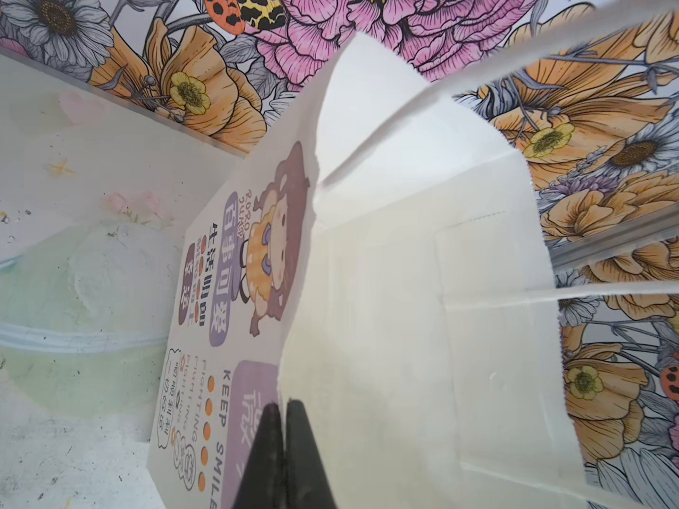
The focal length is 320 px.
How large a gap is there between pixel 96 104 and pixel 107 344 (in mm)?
298

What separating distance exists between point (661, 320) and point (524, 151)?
0.414 m

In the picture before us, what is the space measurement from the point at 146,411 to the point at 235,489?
25.7 centimetres

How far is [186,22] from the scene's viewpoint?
34.4cm

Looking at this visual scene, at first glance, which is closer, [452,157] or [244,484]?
[244,484]

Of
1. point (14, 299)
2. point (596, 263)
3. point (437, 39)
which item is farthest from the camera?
point (596, 263)

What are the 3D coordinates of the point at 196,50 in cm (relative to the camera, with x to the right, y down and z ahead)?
(-18.4, -24.4, 37.3)

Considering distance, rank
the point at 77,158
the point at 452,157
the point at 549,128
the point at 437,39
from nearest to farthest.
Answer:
1. the point at 452,157
2. the point at 77,158
3. the point at 437,39
4. the point at 549,128

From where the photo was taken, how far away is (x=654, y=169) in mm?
615

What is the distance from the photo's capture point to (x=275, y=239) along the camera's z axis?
0.107 metres

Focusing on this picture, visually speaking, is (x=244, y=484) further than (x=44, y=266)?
No

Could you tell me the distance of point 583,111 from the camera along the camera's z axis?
50.2 centimetres

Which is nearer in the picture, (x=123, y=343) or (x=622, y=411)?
(x=123, y=343)

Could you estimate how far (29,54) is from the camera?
351 millimetres

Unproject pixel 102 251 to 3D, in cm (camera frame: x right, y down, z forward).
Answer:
(-26.5, -0.3, 31.6)

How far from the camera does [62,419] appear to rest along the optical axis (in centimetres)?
25.1

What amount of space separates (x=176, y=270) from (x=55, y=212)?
14.0 centimetres

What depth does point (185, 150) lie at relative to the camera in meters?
0.427

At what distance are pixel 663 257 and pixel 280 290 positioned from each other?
87.3cm

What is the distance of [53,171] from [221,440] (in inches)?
14.77

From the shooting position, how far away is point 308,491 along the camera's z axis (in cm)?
6.5

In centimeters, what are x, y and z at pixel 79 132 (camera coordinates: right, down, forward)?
(-32.5, -14.3, 34.4)

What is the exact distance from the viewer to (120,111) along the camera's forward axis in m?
0.387
